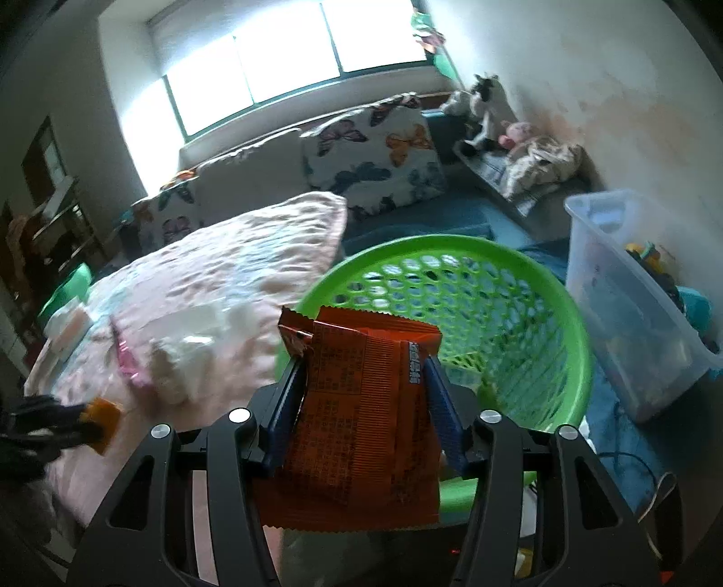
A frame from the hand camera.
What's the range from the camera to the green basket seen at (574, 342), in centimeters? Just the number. 18.0
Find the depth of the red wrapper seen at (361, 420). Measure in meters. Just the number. 0.096
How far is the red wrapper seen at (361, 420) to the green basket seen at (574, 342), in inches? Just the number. 7.7
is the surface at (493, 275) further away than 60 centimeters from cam no
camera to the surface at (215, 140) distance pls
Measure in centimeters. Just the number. 166.6
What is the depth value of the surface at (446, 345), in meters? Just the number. 0.396
